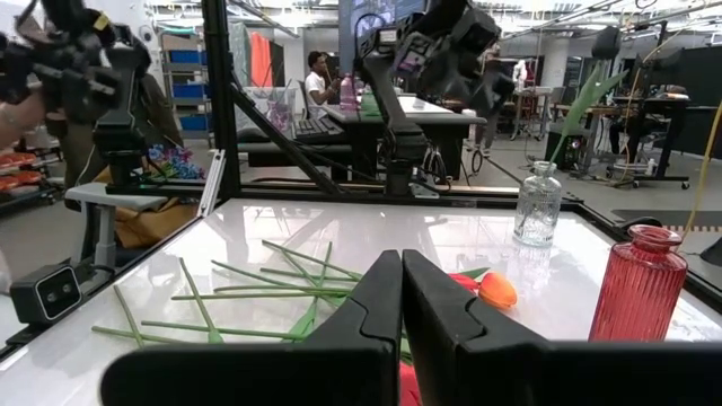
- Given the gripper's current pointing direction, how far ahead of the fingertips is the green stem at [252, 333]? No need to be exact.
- 20 centimetres
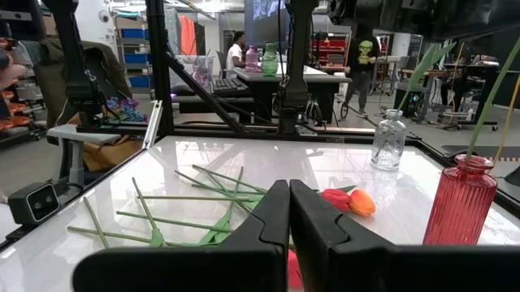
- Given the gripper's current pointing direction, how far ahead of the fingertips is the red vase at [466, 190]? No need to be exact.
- 15 centimetres
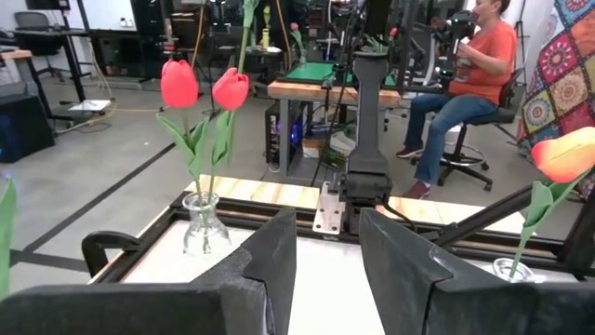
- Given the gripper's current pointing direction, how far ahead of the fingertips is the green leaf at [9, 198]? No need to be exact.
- 6 centimetres
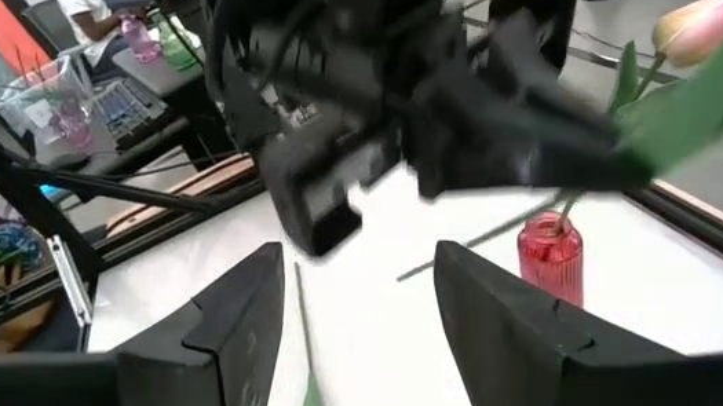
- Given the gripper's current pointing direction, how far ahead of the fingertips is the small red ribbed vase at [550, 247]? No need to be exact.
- 23 centimetres
